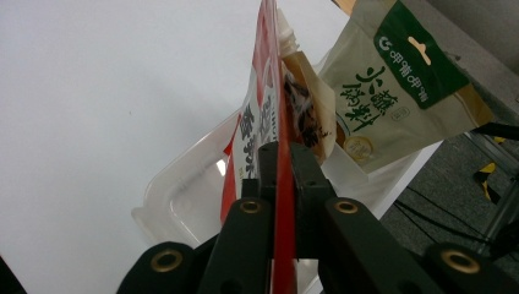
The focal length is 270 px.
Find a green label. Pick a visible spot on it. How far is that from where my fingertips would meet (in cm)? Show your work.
Where the fingertips would meet: at (279, 162), depth ≈ 11.2 cm
Green label: at (431, 81), depth ≈ 18.7 cm
Ahead = object depth - fingertip depth = 18.7 - 11.2 = 7.5 cm
Right of the fingertips ≈ 11.3 cm
Down from the fingertips ≈ -5.3 cm
Straight-line distance = sqrt(ahead^2 + right^2 + down^2) = sqrt(7.5^2 + 11.3^2 + (-5.3)^2) = 14.6 cm
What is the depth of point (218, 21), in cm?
35.7
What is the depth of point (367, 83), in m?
0.24
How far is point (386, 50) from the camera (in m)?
0.21
